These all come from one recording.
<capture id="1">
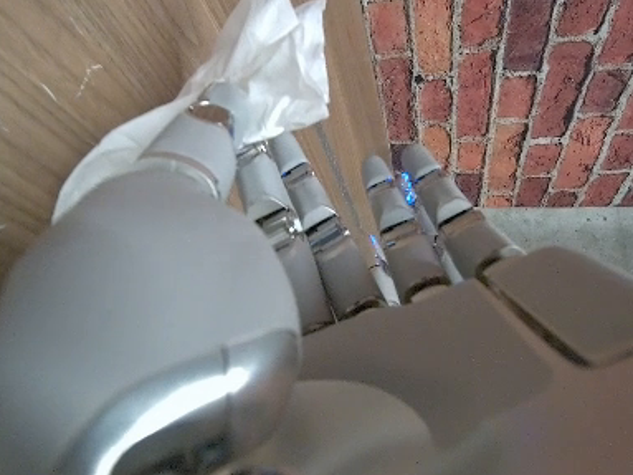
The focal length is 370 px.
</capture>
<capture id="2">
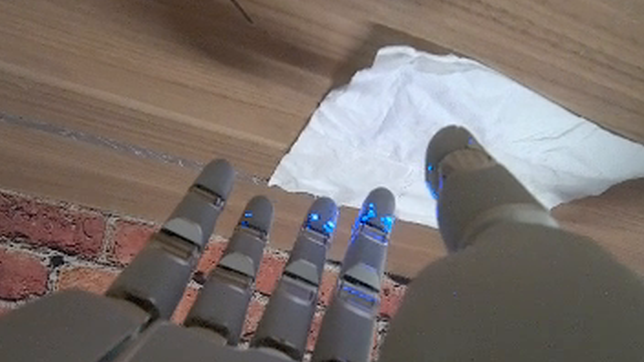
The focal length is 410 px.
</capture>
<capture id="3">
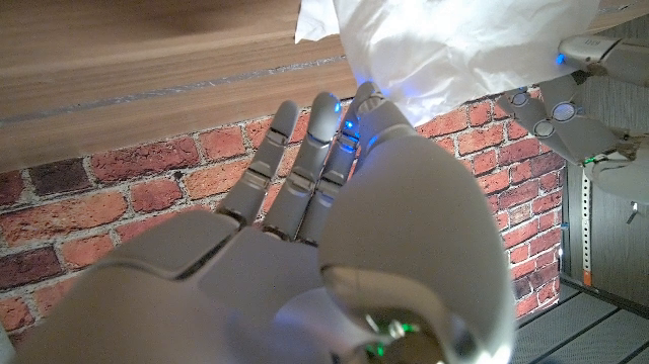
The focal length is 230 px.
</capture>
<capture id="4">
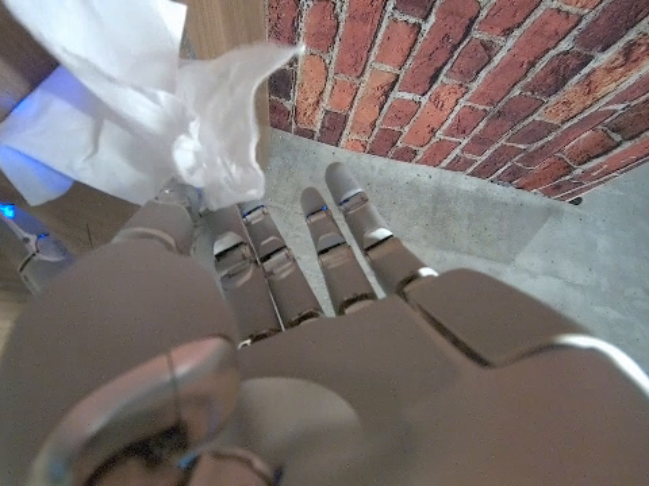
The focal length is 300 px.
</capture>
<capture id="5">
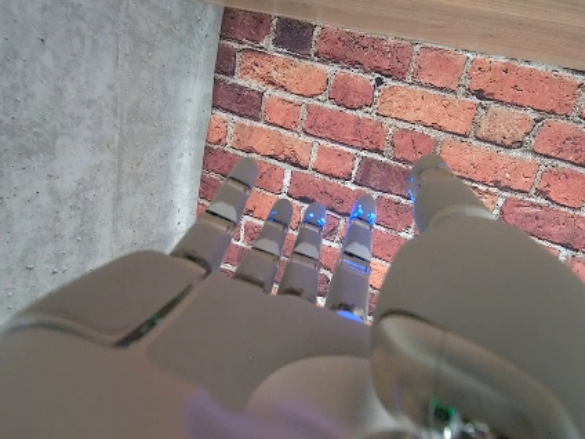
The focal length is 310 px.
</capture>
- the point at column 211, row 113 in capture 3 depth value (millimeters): 365
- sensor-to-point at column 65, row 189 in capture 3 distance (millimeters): 425
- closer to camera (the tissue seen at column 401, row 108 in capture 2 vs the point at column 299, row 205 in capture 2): tissue seen at column 401, row 108 in capture 2
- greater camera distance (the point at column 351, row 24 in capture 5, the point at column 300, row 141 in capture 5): point at column 300, row 141 in capture 5
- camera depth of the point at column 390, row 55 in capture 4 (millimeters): 582
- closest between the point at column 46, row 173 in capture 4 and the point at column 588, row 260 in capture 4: point at column 46, row 173 in capture 4
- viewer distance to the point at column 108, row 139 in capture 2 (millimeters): 327
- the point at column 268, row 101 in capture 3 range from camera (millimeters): 384
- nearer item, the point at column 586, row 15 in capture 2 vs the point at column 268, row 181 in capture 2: point at column 586, row 15 in capture 2
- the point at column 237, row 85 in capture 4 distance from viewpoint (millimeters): 130
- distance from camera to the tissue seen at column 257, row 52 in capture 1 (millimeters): 137
